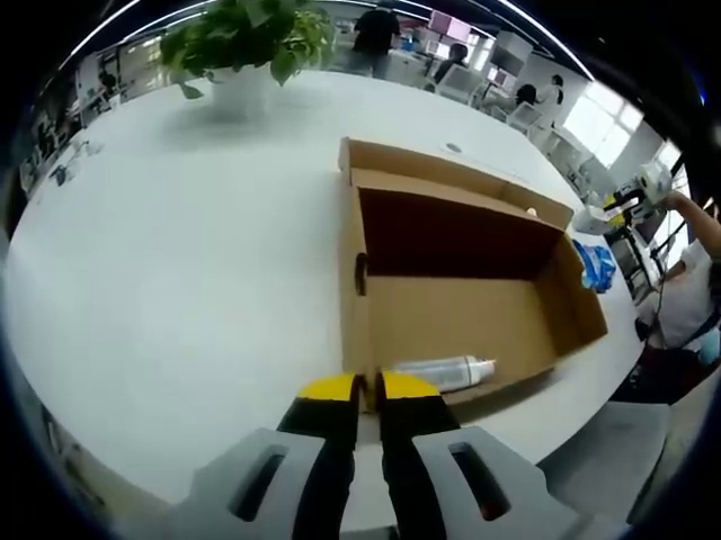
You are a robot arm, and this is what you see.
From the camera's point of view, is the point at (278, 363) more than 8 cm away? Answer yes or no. Yes
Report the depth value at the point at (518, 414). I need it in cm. 18.6 cm
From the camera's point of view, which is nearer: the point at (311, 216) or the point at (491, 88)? The point at (311, 216)
